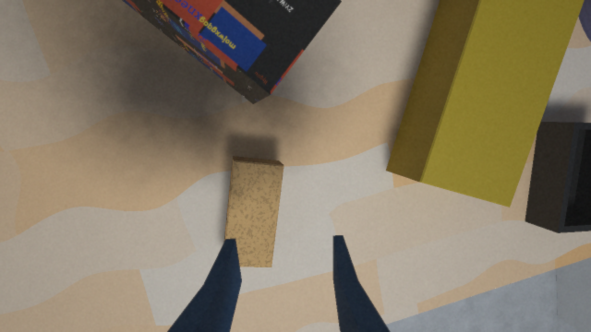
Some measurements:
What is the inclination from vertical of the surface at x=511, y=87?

~90 deg

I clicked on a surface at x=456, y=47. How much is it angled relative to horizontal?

~90 deg

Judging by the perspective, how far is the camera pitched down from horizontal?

~75 deg

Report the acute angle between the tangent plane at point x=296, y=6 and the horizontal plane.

~0 deg

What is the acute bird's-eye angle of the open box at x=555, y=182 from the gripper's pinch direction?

~86 deg

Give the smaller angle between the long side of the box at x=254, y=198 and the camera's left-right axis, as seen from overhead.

~83 deg

